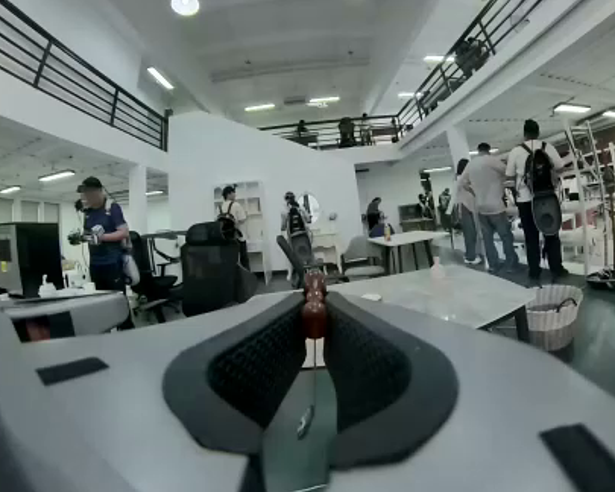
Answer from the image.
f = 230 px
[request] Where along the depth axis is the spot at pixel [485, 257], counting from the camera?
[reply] Roughly 2.88 metres.
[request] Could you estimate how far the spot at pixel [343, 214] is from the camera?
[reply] 4.06 metres, roughly.
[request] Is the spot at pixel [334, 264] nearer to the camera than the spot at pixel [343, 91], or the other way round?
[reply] The spot at pixel [334, 264] is closest.
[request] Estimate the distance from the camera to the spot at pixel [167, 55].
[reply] Looks like 3.68 metres.
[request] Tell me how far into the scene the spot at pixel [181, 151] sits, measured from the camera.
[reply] Maybe 3.94 metres.
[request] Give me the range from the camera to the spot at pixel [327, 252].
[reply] That's 4.01 metres.
